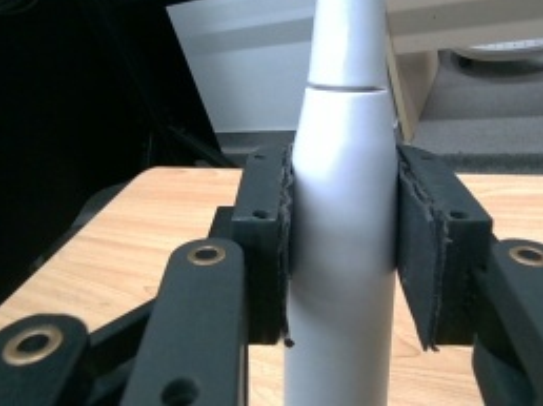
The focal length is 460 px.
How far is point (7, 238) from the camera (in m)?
1.162
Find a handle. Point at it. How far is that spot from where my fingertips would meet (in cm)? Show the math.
Where the fingertips would meet: pixel (336, 179), depth ≈ 11.2 cm
Handle: pixel (344, 217), depth ≈ 9.0 cm
Forward = object depth − fingertip depth = 9.0 − 11.2 = -2.2 cm
Right of the fingertips ≈ 0.0 cm
Down from the fingertips ≈ 0.6 cm
Straight-line distance = √(forward² + right² + down²) = √((-2.2)² + 0.0² + 0.6²) = 2.3 cm
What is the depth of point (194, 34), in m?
1.584
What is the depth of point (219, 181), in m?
0.538
